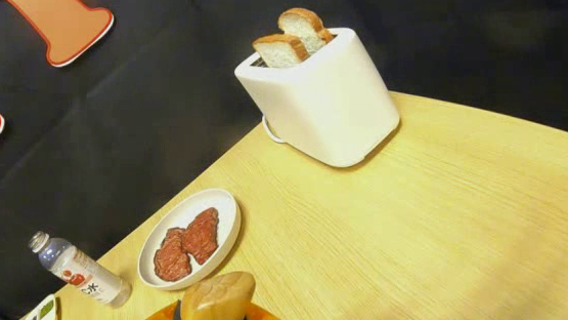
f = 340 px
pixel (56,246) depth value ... 38 cm
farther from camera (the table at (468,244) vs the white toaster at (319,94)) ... the white toaster
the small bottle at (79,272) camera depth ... 40 cm
